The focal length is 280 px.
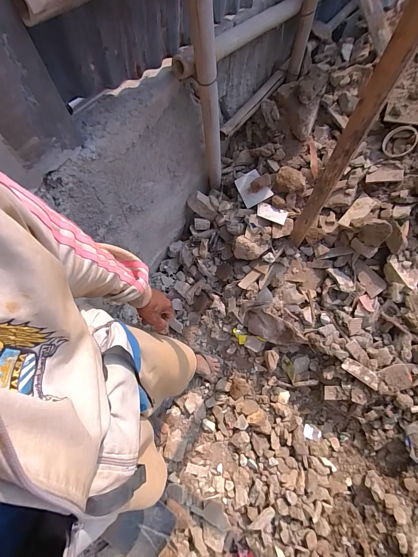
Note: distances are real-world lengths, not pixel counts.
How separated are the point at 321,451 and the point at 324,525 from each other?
0.744 feet

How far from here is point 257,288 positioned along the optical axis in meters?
1.239

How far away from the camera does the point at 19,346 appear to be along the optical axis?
0.584 feet

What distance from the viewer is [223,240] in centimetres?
136.9

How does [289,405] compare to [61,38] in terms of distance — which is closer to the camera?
[61,38]

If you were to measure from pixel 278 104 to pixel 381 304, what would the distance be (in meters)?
1.065

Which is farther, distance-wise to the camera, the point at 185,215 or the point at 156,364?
the point at 185,215

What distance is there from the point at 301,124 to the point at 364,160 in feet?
1.079

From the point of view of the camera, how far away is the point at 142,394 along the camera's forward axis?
1.729 ft

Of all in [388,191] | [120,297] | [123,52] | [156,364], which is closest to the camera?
[120,297]

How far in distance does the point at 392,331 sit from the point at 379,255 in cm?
31.1

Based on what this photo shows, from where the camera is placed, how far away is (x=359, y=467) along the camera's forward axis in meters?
1.062

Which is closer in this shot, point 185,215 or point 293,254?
point 293,254

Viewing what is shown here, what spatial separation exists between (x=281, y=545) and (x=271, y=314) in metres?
0.842

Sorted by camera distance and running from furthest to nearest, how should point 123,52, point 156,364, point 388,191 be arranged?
point 388,191 > point 123,52 > point 156,364

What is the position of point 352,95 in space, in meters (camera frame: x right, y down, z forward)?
(0.683, -0.872, 1.343)

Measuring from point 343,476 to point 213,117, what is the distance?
4.721 ft

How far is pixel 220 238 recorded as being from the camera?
1372mm

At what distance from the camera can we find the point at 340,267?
1209 mm

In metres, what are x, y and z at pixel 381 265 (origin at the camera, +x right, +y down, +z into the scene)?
(0.711, -0.052, 1.161)

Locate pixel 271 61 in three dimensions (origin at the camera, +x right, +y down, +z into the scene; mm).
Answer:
(331, -1144, 1488)

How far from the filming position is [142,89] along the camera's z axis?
0.854 meters

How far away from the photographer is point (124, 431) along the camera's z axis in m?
0.378
